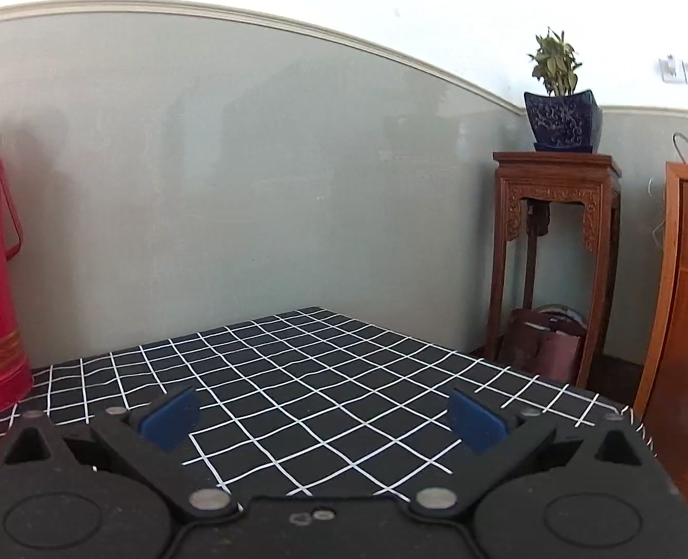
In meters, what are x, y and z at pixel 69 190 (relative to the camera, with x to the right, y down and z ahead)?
(-0.369, -0.127, 0.415)

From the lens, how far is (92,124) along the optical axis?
0.420 metres

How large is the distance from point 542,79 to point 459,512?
45.54 inches

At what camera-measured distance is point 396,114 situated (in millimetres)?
782

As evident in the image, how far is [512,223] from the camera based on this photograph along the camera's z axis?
862 mm

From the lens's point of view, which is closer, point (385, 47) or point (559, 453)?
point (559, 453)

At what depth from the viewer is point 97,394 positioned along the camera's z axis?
342mm

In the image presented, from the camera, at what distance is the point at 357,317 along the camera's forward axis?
0.772m

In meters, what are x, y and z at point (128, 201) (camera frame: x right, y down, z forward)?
(-0.302, -0.115, 0.473)

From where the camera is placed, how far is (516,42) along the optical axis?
1129 millimetres

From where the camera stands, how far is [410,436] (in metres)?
0.292

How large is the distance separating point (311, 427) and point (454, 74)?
96.5 cm

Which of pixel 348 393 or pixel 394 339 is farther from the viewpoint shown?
pixel 394 339

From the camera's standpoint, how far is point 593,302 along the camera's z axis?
2.410 ft

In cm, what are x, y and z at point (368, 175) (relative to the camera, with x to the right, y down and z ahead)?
(4.9, -20.8, 74.8)

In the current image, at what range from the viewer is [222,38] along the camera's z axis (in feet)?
1.705

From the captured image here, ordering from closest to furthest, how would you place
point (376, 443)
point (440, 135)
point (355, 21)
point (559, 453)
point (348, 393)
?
1. point (559, 453)
2. point (376, 443)
3. point (348, 393)
4. point (355, 21)
5. point (440, 135)

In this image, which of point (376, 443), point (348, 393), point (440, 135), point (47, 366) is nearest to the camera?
point (376, 443)

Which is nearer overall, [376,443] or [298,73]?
[376,443]

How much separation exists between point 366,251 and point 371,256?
0.019m

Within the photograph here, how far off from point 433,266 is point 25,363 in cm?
84.1

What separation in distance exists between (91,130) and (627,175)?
1303 mm

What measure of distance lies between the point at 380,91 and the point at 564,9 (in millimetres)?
956
